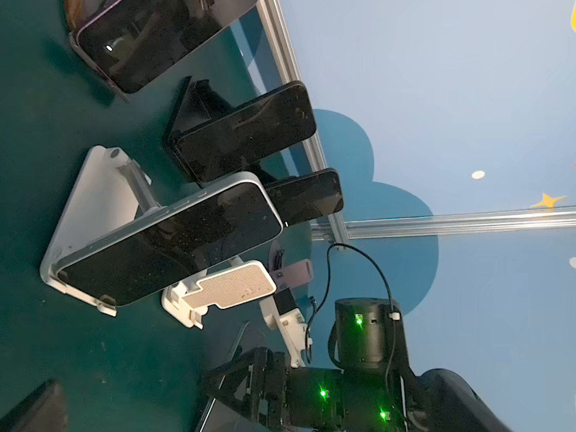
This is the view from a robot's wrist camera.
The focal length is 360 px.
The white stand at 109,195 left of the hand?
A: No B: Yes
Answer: B: Yes
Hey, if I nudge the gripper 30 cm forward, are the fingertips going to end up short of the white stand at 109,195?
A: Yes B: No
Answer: B: No
